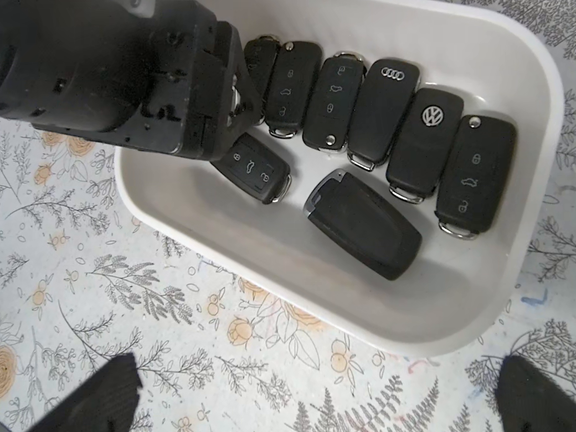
Which one is the hand closer to, the shallow white rectangular storage box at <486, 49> or the black car key at <345, 209>?
=> The black car key
